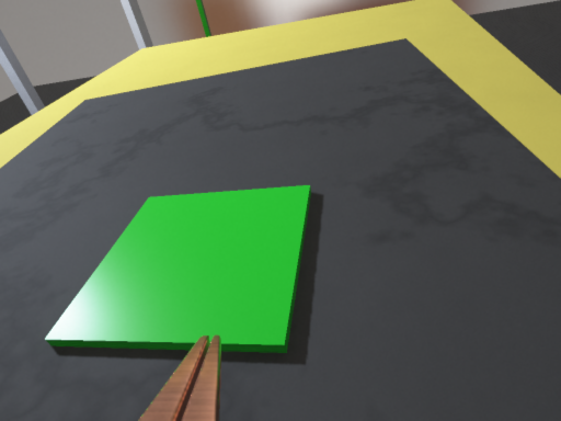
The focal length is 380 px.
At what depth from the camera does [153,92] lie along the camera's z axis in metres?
0.421

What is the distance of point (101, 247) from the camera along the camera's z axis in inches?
7.81

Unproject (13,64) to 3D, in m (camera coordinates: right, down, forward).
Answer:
(-1.075, -0.590, 1.520)

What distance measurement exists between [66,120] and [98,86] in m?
0.122

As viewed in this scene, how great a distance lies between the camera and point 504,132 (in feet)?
0.704

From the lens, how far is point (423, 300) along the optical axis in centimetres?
13.4

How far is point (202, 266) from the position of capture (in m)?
0.164

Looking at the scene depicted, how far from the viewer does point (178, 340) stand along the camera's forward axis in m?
0.135

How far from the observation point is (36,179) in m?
0.287

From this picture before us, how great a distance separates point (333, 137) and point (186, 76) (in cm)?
27.6

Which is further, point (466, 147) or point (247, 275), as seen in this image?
point (466, 147)

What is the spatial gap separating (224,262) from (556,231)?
5.29 inches

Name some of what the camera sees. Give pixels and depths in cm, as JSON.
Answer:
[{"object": "tile", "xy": [196, 275], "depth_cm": 16.0}]

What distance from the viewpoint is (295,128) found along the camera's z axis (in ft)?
0.893

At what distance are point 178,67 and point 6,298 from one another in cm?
39.5

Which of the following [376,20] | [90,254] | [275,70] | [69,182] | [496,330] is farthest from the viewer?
[376,20]

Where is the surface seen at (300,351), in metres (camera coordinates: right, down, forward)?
(0.007, 0.047, 0.127)

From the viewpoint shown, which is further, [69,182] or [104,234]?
[69,182]
